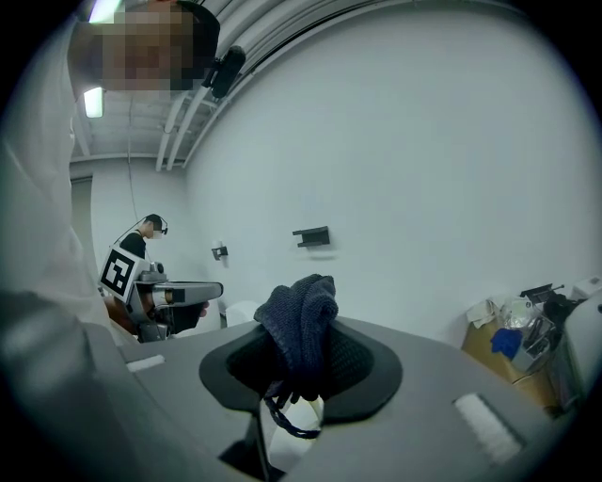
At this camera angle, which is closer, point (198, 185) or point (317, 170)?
point (317, 170)

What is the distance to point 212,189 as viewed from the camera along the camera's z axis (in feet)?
4.540

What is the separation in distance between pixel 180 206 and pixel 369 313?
9.003 feet

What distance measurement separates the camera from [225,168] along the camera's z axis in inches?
46.28

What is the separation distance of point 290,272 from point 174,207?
219.3 cm

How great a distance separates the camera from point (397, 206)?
21.08 inches

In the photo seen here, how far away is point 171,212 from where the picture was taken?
1.706 metres

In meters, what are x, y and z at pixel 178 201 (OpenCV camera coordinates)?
(-1.955, -0.688, 1.787)

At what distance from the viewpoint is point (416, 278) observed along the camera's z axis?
0.540 meters

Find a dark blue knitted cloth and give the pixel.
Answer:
[299, 321]

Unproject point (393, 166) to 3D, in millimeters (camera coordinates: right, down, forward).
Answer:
(398, -342, 504)

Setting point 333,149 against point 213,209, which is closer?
point 333,149

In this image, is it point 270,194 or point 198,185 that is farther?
point 198,185

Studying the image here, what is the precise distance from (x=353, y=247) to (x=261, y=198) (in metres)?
0.707

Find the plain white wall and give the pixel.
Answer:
[424,141]

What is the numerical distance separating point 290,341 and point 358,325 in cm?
4.5

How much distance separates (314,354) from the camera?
79 mm

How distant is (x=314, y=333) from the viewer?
0.083 m

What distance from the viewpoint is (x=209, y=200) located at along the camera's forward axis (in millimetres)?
1467
